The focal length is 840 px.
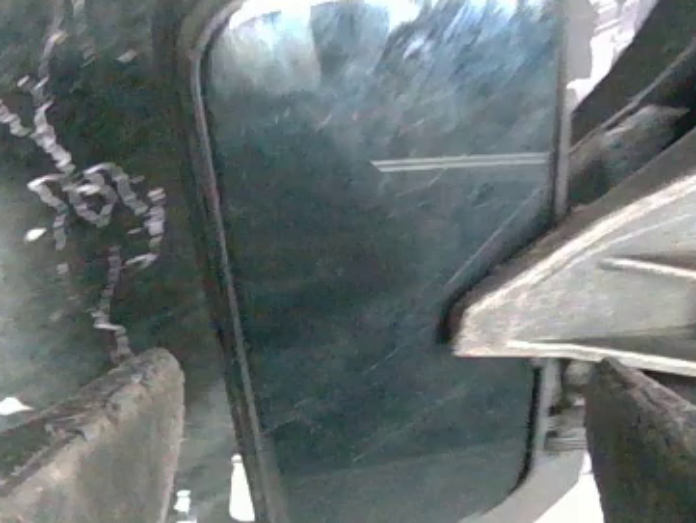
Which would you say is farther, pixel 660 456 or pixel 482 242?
pixel 482 242

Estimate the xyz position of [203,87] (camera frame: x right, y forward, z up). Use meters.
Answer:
(-0.021, 0.124, 0.025)

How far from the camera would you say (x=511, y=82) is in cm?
15.2

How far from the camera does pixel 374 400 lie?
175 millimetres

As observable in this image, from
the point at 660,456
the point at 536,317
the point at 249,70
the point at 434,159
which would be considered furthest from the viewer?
the point at 536,317

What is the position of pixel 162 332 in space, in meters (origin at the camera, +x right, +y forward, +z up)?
(-0.049, 0.225, -0.019)

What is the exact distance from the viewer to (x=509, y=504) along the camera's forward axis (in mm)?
437

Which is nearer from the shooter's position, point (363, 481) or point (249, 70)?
point (249, 70)

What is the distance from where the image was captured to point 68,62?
7.07 inches

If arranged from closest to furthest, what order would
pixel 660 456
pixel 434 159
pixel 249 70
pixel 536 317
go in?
pixel 660 456 → pixel 249 70 → pixel 434 159 → pixel 536 317

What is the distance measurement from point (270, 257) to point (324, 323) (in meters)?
0.020

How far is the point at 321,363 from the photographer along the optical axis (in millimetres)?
162

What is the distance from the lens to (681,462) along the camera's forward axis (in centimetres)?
9.8

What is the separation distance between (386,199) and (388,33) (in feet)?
0.099

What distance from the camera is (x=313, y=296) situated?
0.154 meters

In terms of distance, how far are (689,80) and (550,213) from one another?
5.2 cm

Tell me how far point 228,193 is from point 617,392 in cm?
6.8

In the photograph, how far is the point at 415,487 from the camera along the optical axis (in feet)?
0.640

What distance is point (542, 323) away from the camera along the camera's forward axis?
0.179 meters

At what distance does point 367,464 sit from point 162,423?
59mm

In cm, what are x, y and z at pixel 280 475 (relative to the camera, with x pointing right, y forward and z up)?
(-1.4, 17.3, -4.4)

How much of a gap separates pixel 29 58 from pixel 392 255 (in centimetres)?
8.5

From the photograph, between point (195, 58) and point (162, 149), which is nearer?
point (195, 58)
